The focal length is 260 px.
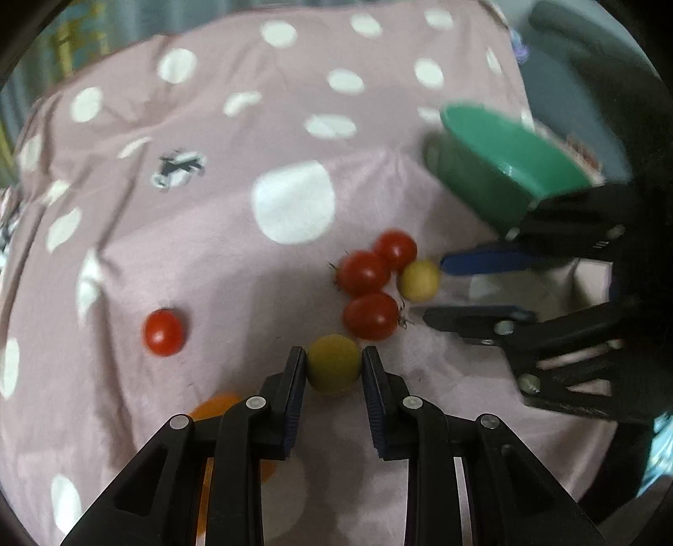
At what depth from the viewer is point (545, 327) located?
76 millimetres

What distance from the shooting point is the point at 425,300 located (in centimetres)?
15.7

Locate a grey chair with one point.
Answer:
[589,63]

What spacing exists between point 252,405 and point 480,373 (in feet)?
0.437

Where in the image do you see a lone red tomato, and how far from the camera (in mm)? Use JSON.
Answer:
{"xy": [164, 332], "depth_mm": 124}

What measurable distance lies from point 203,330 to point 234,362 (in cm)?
3.1

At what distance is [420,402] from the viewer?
0.076 metres

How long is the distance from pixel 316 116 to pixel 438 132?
0.167 m

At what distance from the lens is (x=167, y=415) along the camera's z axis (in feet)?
0.373

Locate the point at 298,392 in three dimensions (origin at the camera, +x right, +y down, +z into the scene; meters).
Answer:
(-0.013, 0.039, 0.090)

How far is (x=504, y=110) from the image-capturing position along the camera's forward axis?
0.399 meters

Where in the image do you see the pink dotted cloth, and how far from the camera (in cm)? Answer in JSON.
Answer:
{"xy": [210, 252], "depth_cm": 16.8}

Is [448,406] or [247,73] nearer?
[448,406]

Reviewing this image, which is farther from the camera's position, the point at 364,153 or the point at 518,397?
the point at 364,153

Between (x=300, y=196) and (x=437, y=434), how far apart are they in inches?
7.12

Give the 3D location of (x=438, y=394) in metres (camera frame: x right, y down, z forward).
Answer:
(0.060, 0.062, 0.131)

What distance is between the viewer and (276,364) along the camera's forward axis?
14.0 cm

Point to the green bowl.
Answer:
[505, 168]

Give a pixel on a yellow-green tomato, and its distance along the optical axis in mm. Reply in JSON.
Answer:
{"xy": [333, 364], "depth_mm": 107}

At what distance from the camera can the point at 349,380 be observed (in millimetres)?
109

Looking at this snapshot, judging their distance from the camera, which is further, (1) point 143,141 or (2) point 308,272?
(1) point 143,141

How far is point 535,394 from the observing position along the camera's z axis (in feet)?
0.216
